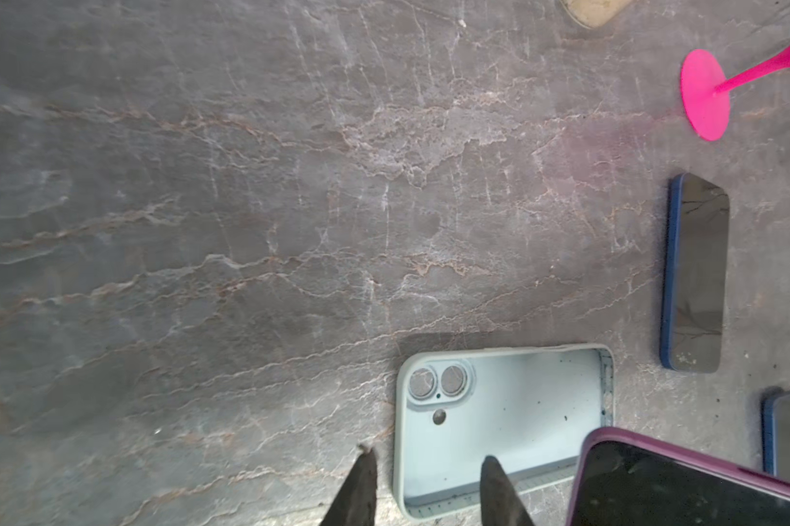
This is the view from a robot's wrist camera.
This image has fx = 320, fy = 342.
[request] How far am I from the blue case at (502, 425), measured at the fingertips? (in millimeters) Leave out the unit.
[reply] 104
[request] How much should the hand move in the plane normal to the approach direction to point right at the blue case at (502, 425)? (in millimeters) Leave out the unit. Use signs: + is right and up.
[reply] 44, -63
